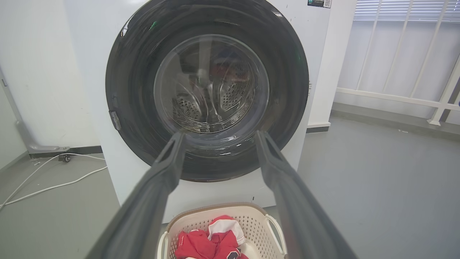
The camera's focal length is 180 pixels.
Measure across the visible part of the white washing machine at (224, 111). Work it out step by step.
Actual size ≈ 59.3 cm
Opposite edges: (92, 111), (309, 111)
Size in pixels = 309 - 92 = 217 px
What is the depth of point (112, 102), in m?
0.393
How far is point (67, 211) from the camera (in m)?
0.691
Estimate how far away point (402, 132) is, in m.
1.355
